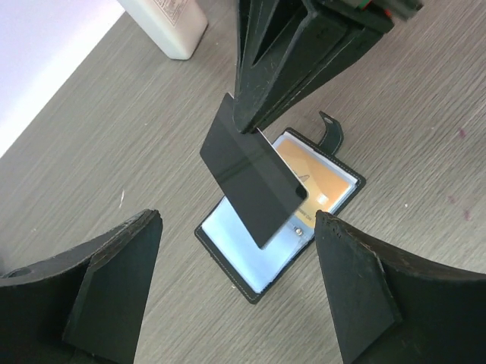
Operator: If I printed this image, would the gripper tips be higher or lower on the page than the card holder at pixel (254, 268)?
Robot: higher
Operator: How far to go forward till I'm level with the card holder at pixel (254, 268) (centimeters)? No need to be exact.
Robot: 4 cm
